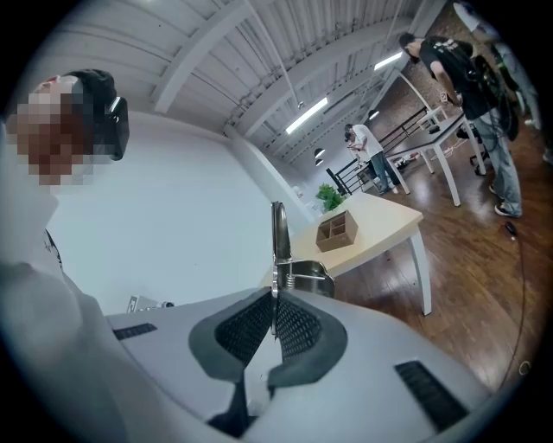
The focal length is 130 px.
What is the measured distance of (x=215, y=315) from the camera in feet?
0.209

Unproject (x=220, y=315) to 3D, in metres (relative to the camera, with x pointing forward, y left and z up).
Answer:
(0.064, 0.033, -0.055)

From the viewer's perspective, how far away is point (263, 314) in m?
0.089

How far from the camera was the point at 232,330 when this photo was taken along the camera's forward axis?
64 millimetres

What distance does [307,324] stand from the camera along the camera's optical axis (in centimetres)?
6.6

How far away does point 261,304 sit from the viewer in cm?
8.7

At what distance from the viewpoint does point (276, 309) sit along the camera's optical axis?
0.093 meters

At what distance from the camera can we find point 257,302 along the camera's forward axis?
84mm

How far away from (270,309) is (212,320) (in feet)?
0.160

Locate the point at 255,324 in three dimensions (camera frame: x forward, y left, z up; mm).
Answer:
(80, 16, -73)

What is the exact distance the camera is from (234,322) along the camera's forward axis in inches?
2.58

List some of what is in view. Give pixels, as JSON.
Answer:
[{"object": "brown wooden organiser box", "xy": [337, 229]}, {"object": "board", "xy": [276, 238]}, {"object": "tabletop", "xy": [384, 227]}]
